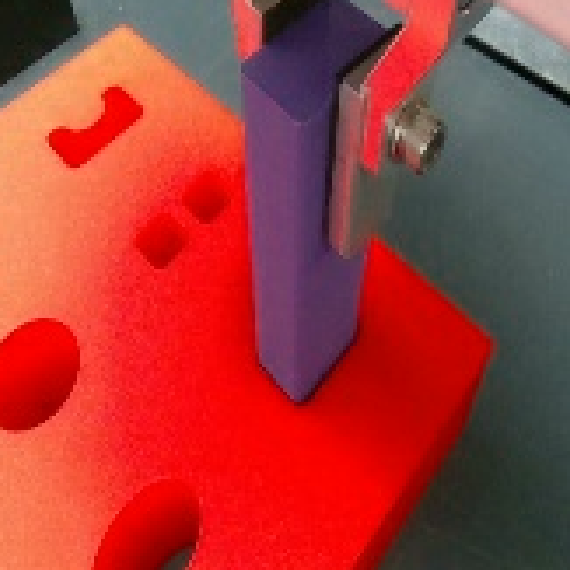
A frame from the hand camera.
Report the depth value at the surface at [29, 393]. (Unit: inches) 8.4 inches
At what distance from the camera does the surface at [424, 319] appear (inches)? 7.8 inches
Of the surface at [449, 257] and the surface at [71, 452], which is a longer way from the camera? the surface at [449, 257]
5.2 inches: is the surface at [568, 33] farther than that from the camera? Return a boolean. false
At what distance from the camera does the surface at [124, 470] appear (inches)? 6.9 inches
